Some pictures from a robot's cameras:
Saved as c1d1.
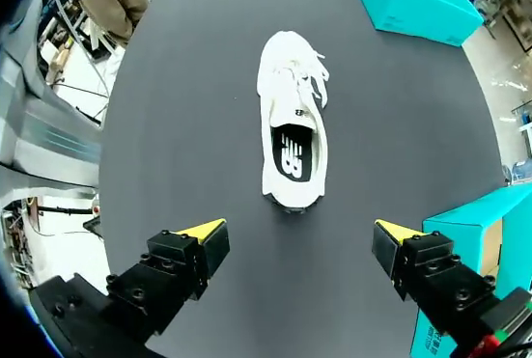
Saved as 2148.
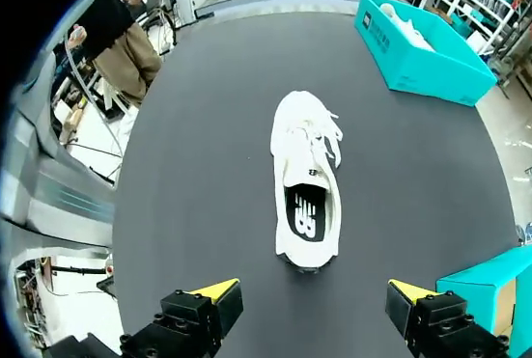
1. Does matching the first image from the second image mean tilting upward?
no
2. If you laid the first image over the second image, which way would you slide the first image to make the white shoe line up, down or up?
down
